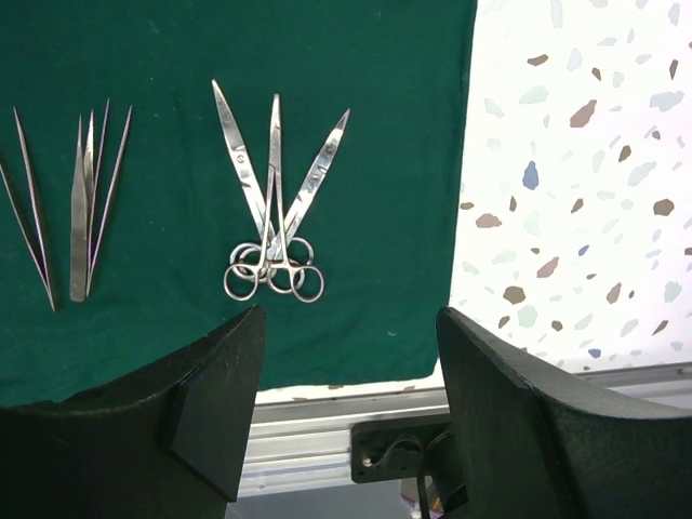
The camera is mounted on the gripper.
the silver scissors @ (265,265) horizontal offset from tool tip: left by 2.5 inches
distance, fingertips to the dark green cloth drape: 7.3 inches
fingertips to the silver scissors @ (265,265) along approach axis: 4.4 inches
